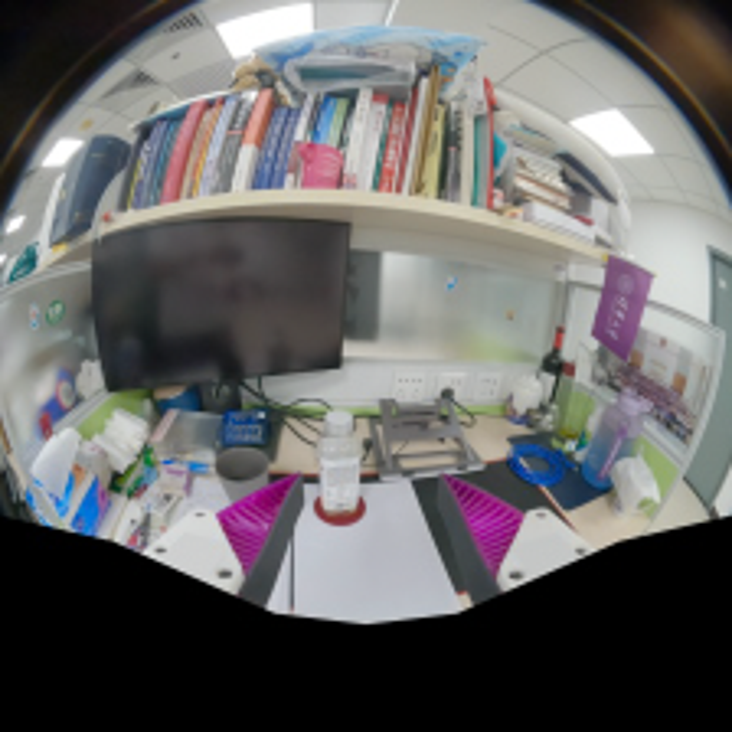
est. distance the white cap near x=341, y=423 to the black monitor near x=220, y=305 (cm) = 32
nearer the camera, the white cap near x=341, y=423 or the black monitor near x=220, y=305 = white cap
measured depth of the surface at x=315, y=429 (cm) = 65
farther target (the surface at x=393, y=243, the surface at x=220, y=475) = surface at x=393, y=243
Euclidean the white desk near x=354, y=563–the surface at x=468, y=370 (cm) = 55
deeper object, the surface at x=272, y=187 vs the surface at x=312, y=570 = surface at x=272, y=187
the white desk near x=354, y=563 depth estimate (cm) = 33
